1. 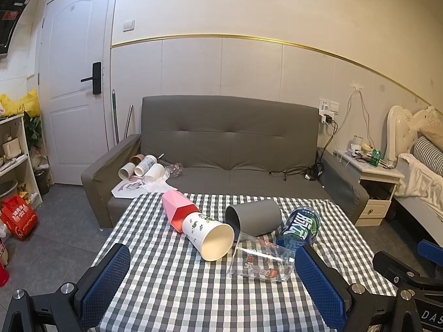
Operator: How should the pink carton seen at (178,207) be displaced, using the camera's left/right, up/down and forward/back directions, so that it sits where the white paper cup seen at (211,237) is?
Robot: 6.2cm to the right, 4.1cm down, 6.1cm back
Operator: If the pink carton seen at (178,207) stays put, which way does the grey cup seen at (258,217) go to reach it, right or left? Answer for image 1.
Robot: left
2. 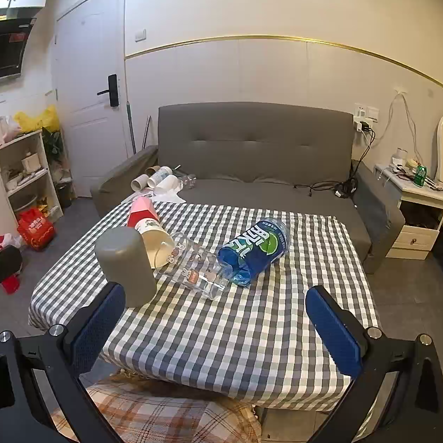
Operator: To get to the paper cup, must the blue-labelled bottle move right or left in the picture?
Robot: left
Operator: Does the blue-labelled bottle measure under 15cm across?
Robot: yes
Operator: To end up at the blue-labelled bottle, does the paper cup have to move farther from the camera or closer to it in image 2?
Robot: closer
